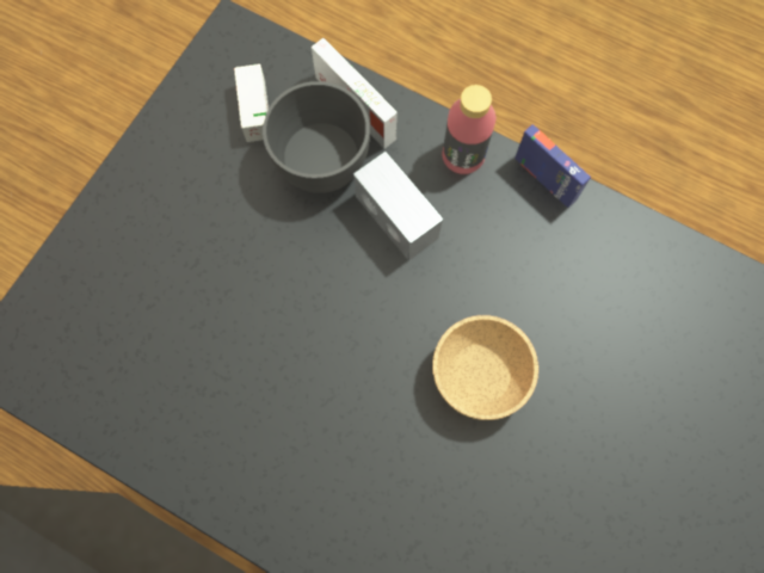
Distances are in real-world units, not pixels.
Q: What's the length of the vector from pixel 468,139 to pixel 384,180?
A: 96 mm
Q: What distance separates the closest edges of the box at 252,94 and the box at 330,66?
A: 61 mm
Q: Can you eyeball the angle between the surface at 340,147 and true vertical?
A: 90°
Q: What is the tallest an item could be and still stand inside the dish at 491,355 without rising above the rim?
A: 41 mm
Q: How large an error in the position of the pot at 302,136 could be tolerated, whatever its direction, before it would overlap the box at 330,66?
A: 6 mm
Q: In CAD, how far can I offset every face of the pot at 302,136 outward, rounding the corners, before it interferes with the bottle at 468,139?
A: 82 mm
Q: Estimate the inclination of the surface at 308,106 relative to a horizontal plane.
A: 79°
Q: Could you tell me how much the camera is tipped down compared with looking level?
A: 73°
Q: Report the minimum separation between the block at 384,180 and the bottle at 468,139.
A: 63 mm
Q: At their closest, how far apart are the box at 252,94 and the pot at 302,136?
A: 9 mm
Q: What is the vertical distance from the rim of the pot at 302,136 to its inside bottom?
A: 65 mm
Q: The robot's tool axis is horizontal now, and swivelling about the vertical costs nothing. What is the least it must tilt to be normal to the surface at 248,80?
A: 90°
